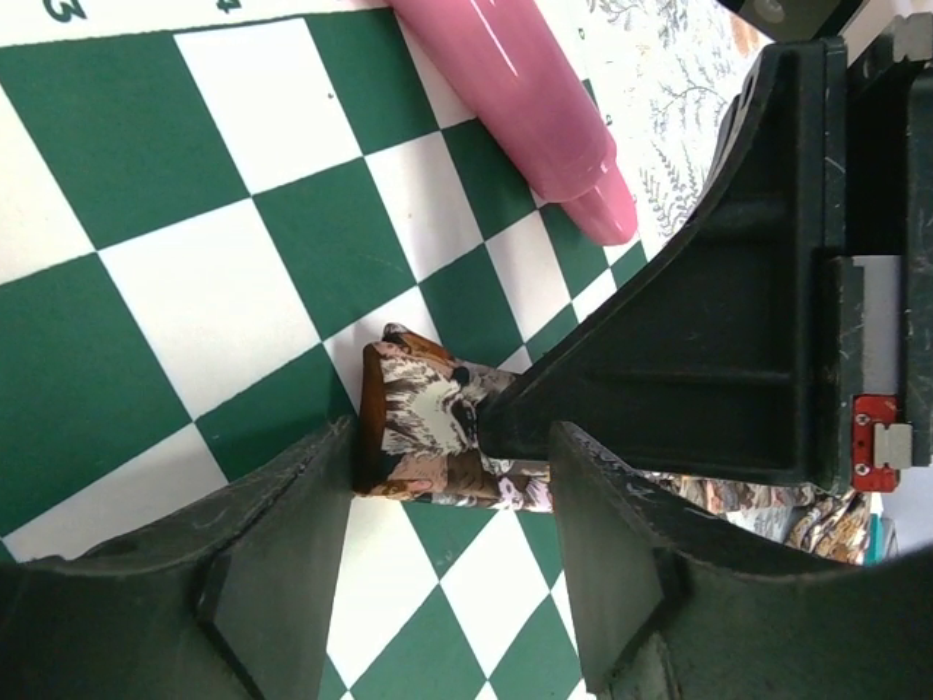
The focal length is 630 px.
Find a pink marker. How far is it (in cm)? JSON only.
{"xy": [487, 37], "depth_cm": 17.6}
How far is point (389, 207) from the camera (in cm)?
17.3
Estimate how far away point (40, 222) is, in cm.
11.0
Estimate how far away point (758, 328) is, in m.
0.15
